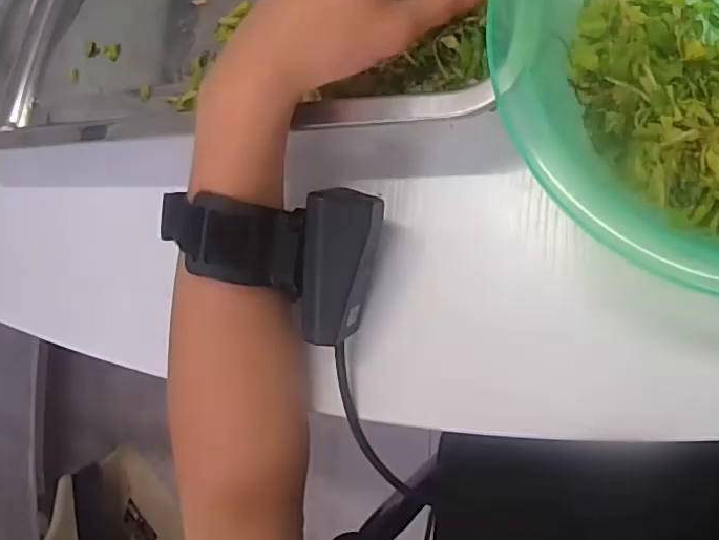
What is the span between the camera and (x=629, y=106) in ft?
0.818

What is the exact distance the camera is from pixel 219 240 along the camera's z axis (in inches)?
11.10

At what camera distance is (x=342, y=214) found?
288 mm

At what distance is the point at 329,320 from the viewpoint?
300 mm

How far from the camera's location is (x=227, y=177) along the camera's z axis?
28.3 cm

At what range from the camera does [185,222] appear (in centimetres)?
28.9

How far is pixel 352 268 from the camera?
0.293 meters

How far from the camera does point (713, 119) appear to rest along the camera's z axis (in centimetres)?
24.2

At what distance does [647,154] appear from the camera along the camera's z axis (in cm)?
25.0
